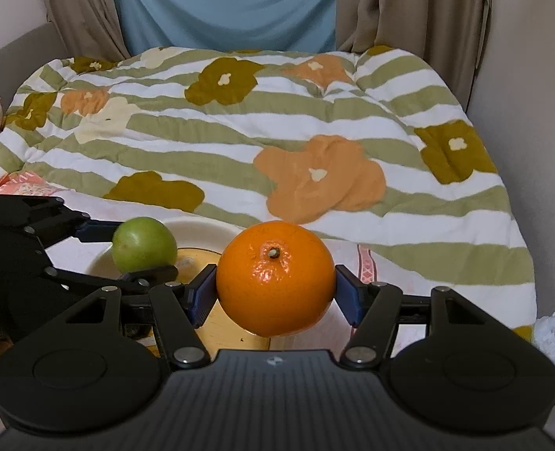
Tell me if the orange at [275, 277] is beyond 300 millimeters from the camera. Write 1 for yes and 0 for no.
0
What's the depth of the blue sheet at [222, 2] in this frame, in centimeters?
107.7 centimeters.
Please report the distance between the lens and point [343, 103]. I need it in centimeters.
69.6 centimeters.
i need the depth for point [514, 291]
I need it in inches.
14.7 inches.
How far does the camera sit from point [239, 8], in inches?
43.1 inches.
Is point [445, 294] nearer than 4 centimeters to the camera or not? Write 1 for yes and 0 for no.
0
